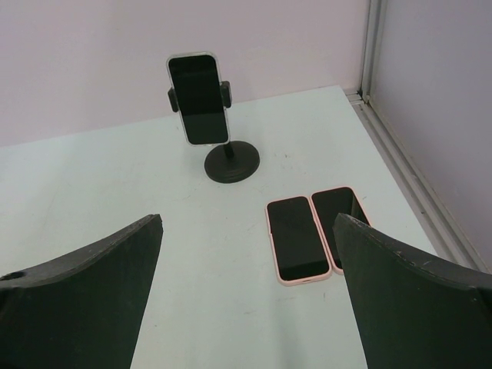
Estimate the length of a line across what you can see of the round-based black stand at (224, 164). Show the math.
True size: about 10.8 cm
Edges: (206, 171), (258, 153)
Apparent size = sqrt((258 - 206)^2 + (171 - 153)^2) = 55 px
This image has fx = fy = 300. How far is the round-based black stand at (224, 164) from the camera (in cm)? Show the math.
Distance from the camera = focal length * true size / apparent size = 300 * 10.8 / 55 = 58.9 cm
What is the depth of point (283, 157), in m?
0.59
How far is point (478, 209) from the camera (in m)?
0.44
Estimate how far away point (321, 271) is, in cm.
40.8
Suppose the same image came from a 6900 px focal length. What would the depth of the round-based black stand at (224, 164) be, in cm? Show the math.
Distance from the camera = focal length * true size / apparent size = 6900 * 10.8 / 55 = 1354.9 cm
